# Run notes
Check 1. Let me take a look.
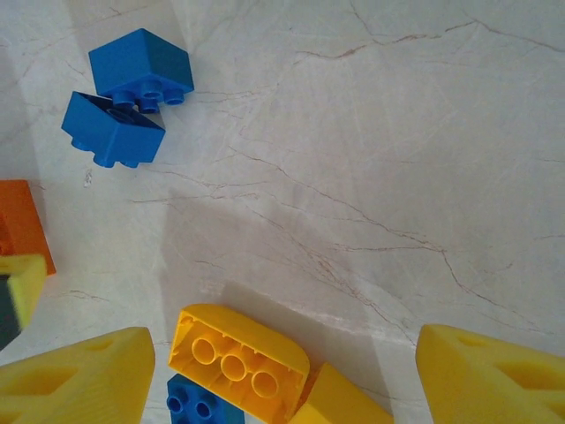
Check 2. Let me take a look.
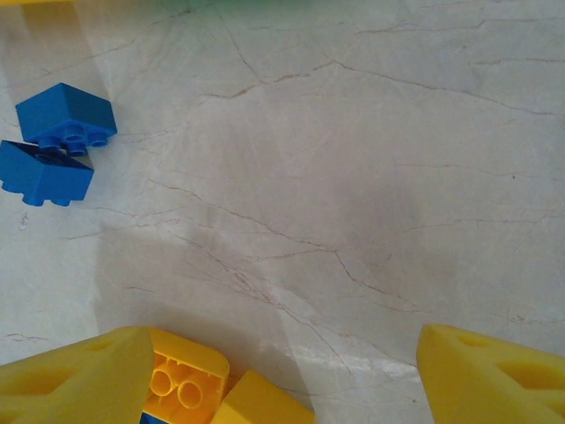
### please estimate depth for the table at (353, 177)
~15.6 centimetres

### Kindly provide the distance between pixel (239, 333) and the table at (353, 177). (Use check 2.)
~9.4 centimetres

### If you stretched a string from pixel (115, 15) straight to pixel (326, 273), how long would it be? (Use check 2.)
~18.1 centimetres

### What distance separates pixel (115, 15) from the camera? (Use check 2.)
~19.1 centimetres

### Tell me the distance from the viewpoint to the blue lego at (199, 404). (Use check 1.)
~16.1 centimetres

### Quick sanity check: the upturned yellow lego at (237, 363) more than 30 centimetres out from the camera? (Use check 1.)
nope

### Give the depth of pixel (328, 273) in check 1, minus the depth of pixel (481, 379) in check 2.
9.1 centimetres

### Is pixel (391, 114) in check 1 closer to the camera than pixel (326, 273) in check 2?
yep

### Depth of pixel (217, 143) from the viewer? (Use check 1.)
~16.9 centimetres

